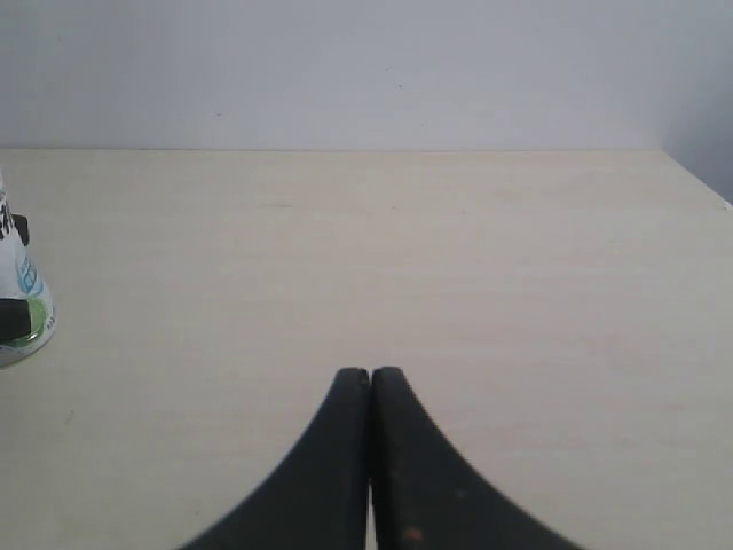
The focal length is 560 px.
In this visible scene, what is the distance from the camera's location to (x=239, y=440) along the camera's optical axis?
32.6cm

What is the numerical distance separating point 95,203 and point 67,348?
0.203 meters

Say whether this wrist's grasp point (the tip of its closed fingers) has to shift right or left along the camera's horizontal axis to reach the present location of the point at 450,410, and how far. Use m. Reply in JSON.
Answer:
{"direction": "right", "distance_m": 0.052}

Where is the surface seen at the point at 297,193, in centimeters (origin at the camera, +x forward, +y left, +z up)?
(58.3, 7.0, 6.1)

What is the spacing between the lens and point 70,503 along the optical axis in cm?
29.0

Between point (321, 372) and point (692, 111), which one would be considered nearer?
point (321, 372)

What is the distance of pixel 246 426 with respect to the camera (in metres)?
0.334

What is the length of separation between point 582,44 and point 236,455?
57.9 cm

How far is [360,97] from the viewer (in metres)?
0.665

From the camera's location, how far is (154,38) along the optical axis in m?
0.608

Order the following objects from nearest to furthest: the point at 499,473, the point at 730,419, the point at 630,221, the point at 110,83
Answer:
1. the point at 499,473
2. the point at 730,419
3. the point at 630,221
4. the point at 110,83

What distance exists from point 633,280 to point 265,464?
341 millimetres

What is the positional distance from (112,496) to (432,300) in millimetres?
252

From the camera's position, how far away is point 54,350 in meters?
0.379

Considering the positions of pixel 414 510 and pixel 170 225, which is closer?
pixel 414 510

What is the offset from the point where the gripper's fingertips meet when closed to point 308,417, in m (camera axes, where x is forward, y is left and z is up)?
(0.221, 0.036, -0.066)

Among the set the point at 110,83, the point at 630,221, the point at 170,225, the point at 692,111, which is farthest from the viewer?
the point at 692,111

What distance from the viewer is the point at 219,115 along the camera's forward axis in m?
0.665

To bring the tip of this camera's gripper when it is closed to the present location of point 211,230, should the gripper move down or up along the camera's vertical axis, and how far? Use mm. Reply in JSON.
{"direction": "up", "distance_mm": 53}

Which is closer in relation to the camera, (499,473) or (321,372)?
(499,473)

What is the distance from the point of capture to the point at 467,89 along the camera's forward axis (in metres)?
0.670

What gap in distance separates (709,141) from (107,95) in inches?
29.32

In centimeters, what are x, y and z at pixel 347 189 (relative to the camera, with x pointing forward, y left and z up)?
(59.7, 1.8, 6.6)

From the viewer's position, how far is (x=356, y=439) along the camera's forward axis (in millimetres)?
88

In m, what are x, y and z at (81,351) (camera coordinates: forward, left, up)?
(0.379, 0.188, -0.066)

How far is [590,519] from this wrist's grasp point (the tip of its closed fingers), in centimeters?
23.5

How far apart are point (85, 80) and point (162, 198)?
19.1cm
